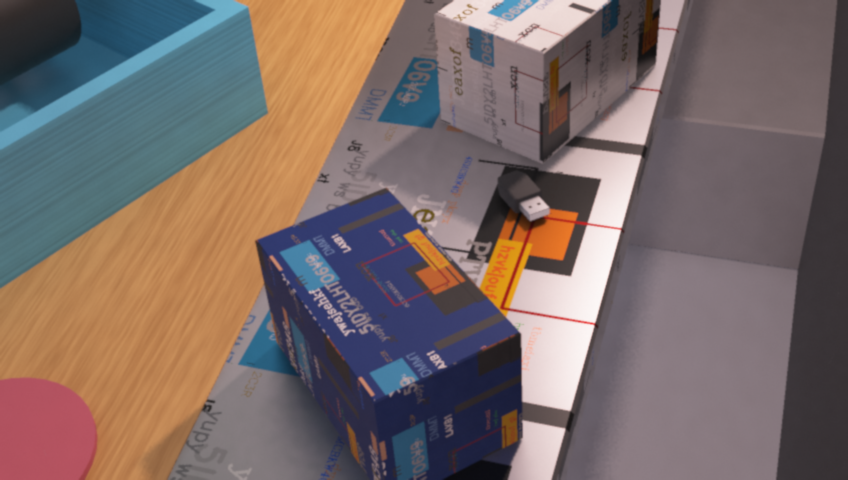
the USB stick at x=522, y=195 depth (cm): 62.7
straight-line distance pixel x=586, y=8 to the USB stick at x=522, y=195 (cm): 11.3
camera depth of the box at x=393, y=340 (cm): 47.1
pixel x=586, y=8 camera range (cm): 64.5
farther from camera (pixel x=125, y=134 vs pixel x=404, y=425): pixel x=125, y=134
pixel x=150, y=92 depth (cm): 63.8
